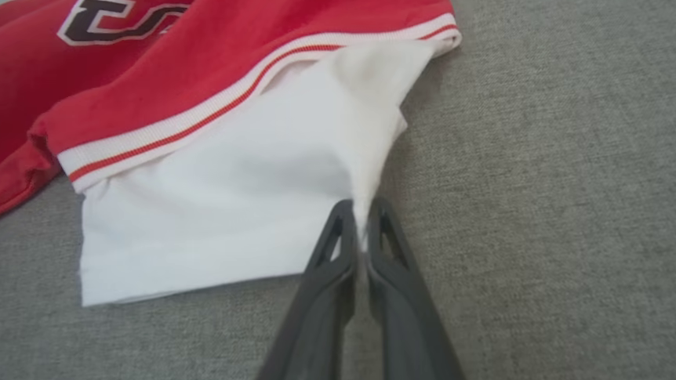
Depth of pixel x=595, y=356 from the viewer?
84 millimetres
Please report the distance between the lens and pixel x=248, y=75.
160 millimetres
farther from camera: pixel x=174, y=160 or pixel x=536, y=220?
pixel x=174, y=160
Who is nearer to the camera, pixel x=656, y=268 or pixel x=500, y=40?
pixel x=656, y=268
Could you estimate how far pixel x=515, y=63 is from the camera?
138 millimetres
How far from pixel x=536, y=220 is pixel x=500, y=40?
81 millimetres
